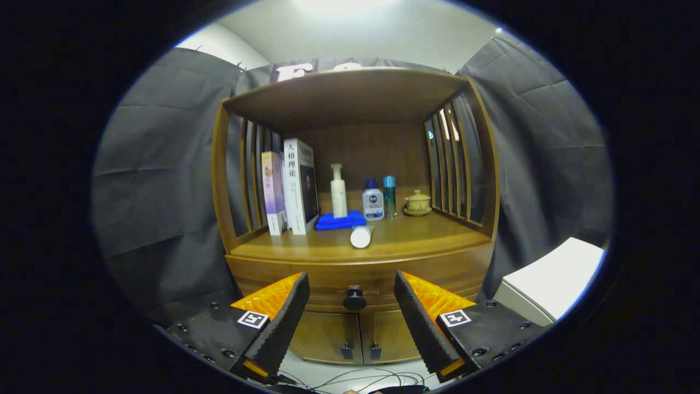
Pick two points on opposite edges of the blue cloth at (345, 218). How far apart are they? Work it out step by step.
Actual size ≈ 12.7 cm
Edge pixels: (316, 222), (364, 217)
Apparent size = √((364 − 316)² + (222 − 217)²) = 48 px
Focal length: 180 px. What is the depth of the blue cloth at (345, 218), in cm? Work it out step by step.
Distance = focal length × actual size / apparent size = 180 × 12.7 / 48 = 47.6 cm
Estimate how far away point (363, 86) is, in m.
0.310
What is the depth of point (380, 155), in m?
0.600
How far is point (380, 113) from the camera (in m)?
0.478
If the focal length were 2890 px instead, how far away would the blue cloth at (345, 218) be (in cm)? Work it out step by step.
Distance = focal length × actual size / apparent size = 2890 × 12.7 / 48 = 764.6 cm
